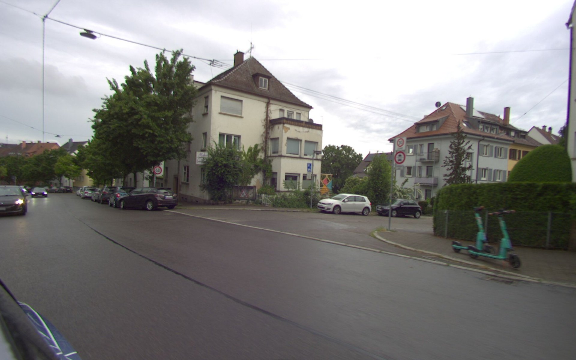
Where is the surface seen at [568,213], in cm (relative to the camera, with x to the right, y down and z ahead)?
(781, 91, 819)

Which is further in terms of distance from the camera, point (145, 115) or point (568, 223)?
point (145, 115)

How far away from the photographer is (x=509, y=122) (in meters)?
43.9

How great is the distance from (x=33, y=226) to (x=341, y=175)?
68985mm

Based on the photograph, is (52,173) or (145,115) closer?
(145,115)

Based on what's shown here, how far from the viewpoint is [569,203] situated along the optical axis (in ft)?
27.1

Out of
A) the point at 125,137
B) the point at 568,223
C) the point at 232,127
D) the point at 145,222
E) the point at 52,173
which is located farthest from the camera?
the point at 52,173

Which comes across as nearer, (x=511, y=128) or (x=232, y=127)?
(x=232, y=127)

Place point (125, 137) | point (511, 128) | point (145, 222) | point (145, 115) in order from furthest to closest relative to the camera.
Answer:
point (511, 128)
point (125, 137)
point (145, 115)
point (145, 222)

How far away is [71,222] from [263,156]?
16.5 m

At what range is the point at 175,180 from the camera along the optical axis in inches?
1193

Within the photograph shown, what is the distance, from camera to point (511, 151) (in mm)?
39889

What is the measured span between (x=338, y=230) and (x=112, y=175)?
42083 mm

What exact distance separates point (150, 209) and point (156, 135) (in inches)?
218

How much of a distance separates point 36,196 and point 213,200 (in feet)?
125

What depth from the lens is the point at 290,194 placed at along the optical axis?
2432 centimetres

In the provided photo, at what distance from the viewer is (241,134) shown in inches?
1000

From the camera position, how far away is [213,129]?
2384 cm

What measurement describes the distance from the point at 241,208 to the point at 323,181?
1055 centimetres

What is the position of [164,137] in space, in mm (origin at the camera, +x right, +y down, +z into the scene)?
(-9629, -3223, 24205)

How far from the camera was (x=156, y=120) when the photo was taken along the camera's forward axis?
21788 mm

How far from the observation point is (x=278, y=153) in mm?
27675

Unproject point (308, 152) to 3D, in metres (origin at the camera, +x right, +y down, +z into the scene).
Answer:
(2.32, -2.38, 27.62)
